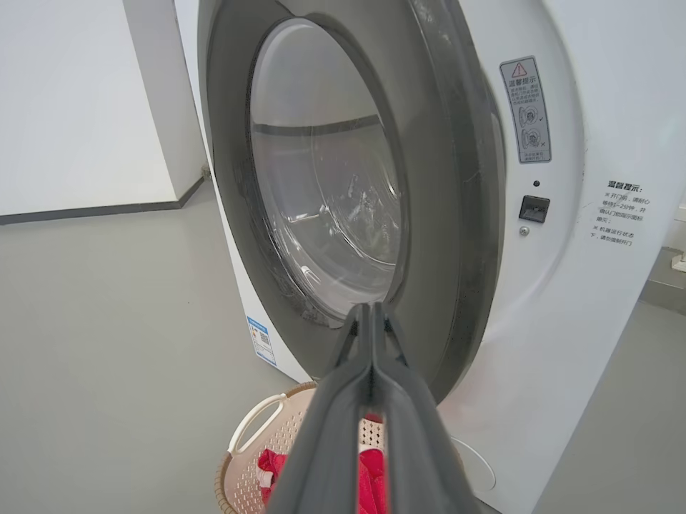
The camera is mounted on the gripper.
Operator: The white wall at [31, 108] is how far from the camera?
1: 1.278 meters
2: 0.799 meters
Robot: 1
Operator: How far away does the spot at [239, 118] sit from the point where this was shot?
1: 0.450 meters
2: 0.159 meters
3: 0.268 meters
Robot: 1
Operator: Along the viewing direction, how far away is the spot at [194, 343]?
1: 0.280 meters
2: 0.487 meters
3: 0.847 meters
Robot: 3
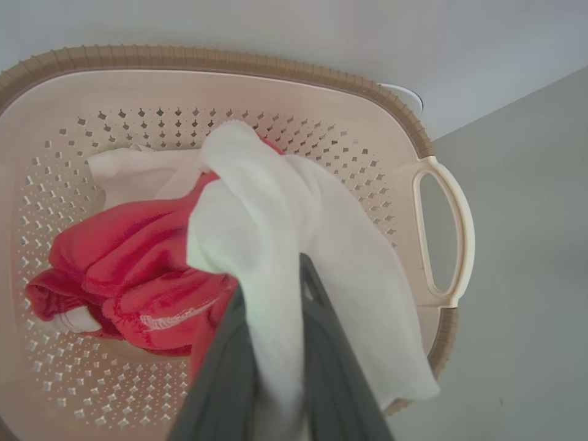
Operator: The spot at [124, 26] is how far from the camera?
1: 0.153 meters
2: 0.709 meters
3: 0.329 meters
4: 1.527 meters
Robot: 1
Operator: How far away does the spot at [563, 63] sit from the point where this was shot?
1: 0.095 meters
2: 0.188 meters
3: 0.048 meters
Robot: 2
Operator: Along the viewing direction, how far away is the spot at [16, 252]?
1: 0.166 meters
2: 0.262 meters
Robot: 1
